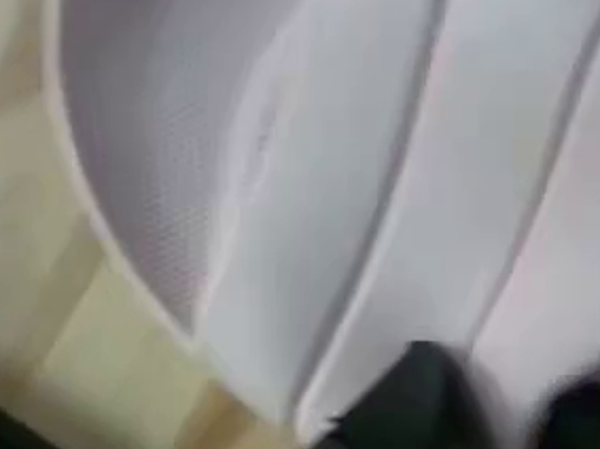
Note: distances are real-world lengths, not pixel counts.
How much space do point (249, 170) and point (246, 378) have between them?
0.032 m

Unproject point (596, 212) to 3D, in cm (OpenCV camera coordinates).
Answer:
(3.6, -0.2, 8.0)

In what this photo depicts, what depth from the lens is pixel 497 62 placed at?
8.7 cm

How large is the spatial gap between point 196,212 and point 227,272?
11 mm

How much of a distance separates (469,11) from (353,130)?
0.075 ft

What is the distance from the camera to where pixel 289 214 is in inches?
4.07

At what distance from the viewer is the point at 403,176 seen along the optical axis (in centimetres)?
9.5

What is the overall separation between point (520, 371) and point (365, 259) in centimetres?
2.7

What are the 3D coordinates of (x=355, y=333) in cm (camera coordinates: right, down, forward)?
(0.8, 1.6, 10.0)

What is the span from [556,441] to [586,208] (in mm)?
29

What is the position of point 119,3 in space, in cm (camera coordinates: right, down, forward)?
(-2.7, -3.4, 11.4)

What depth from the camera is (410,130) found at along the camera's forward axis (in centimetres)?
9.4

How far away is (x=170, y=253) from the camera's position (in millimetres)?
113

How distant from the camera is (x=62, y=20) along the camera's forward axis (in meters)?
0.115

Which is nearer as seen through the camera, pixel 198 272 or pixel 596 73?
pixel 596 73

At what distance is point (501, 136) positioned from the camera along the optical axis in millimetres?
87

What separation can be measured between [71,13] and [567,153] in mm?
79

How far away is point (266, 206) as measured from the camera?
10.6 cm

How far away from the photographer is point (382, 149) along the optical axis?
0.096 m

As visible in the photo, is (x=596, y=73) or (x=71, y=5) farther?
(x=71, y=5)
